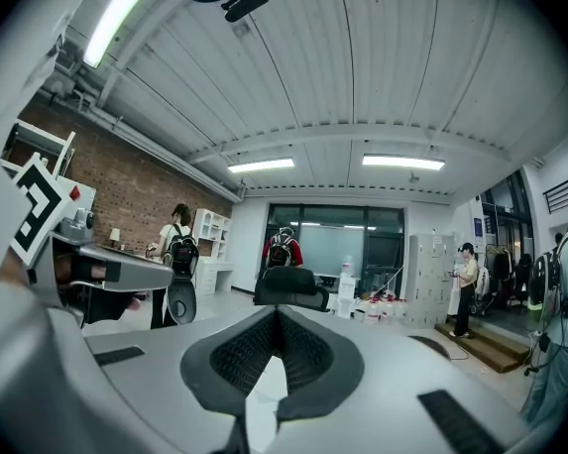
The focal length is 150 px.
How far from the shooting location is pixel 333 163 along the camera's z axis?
2.62m

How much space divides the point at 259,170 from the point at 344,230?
8.079ft

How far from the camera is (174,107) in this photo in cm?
149.5

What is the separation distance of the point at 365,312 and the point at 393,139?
9.577ft

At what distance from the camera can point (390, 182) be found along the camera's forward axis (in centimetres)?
282.9

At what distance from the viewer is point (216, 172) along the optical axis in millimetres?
3326

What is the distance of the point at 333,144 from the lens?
2139 mm

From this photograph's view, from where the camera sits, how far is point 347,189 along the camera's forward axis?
3380 mm

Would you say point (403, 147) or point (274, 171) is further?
point (274, 171)

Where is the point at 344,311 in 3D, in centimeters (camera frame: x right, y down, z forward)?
(119.9, 165.2, 260.3)

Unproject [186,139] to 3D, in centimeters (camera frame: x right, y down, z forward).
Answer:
(-173.8, -160.8, 221.1)

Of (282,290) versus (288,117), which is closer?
(282,290)

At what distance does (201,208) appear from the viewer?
3332mm

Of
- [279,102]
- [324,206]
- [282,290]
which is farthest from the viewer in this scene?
[324,206]

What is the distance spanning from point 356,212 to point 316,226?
1060 mm

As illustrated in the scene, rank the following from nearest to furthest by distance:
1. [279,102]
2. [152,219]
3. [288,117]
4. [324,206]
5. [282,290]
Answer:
[282,290] < [279,102] < [288,117] < [152,219] < [324,206]

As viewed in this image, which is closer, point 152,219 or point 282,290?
point 282,290

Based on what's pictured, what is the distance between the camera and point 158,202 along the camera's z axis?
2310 mm

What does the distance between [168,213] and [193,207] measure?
2.184ft

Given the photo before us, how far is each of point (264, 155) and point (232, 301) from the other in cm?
298.7

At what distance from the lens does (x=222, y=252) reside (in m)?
3.80

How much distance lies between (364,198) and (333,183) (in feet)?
2.58

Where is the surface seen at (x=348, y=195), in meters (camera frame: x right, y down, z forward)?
(1.498, -0.730, 3.336)
